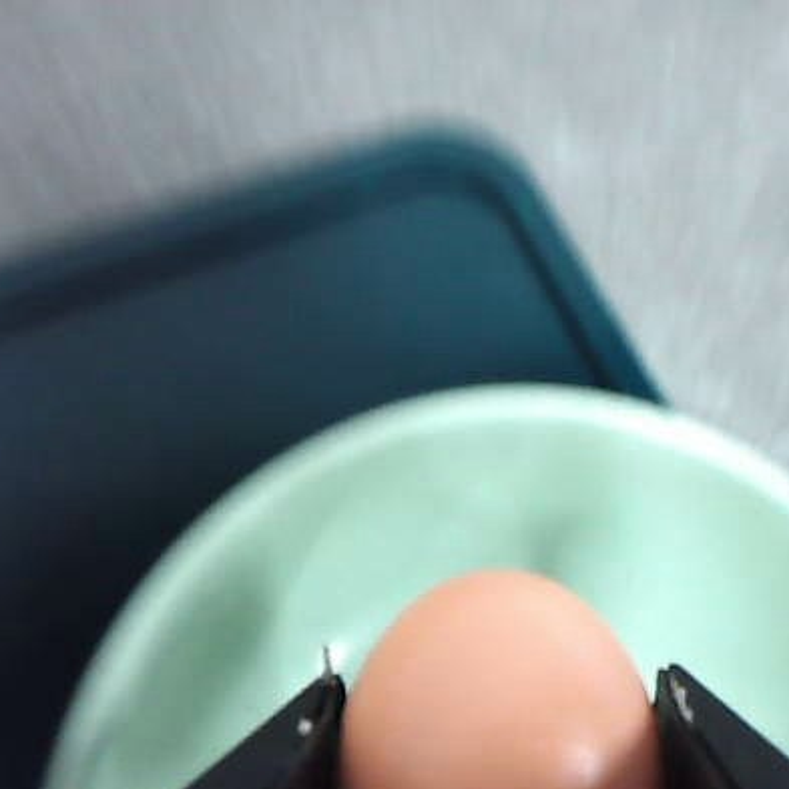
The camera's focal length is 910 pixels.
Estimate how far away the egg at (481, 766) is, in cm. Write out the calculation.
Physical size ~ 3.9 cm
Edges: (340, 766), (659, 766)
Apparent size = 659 - 340 = 319 px
Depth = focal length * physical size / apparent size = 910 * 3.9 / 319 = 11.1 cm
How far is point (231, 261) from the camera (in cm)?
20.5
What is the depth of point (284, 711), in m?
0.11
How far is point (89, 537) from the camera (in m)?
0.18
